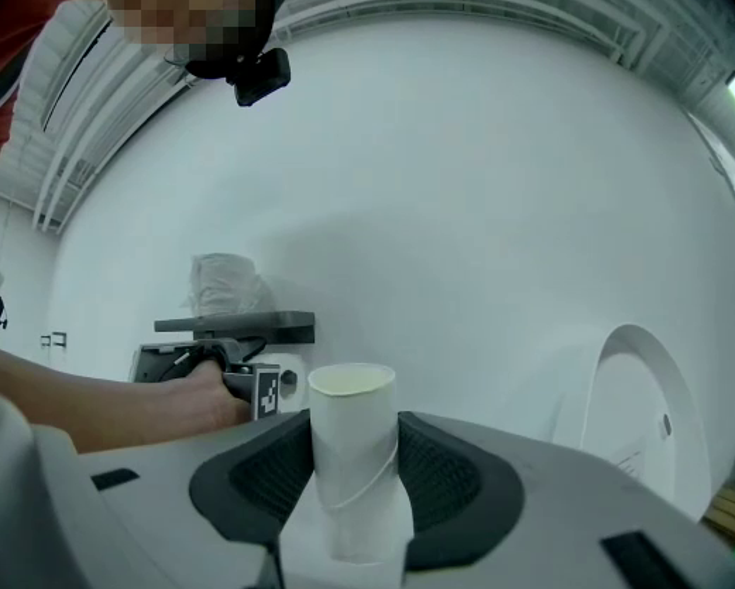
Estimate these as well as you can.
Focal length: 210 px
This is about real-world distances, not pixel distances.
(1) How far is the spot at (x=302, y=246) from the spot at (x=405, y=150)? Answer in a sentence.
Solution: Measured in 3D, the distance from the spot at (x=302, y=246) to the spot at (x=405, y=150) is 0.286 metres.
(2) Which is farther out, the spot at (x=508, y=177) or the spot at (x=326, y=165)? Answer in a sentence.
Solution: Of the pair the spot at (x=508, y=177) and the spot at (x=326, y=165), the one farther out is the spot at (x=326, y=165).
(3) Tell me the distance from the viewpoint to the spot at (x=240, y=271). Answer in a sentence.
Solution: The camera's distance to the spot at (x=240, y=271) comes out to 0.298 metres.
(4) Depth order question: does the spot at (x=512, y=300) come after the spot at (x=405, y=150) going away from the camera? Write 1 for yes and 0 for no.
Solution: 0
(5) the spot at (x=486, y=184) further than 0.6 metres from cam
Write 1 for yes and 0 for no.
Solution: 0
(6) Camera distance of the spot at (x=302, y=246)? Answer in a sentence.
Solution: The spot at (x=302, y=246) lies at roughly 0.370 metres from the camera.
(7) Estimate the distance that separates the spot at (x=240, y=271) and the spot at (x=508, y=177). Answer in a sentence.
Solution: The Euclidean distance from the spot at (x=240, y=271) to the spot at (x=508, y=177) measures 0.509 metres.
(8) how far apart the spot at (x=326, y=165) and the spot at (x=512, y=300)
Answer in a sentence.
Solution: Between the spot at (x=326, y=165) and the spot at (x=512, y=300), the distance is 0.432 metres.
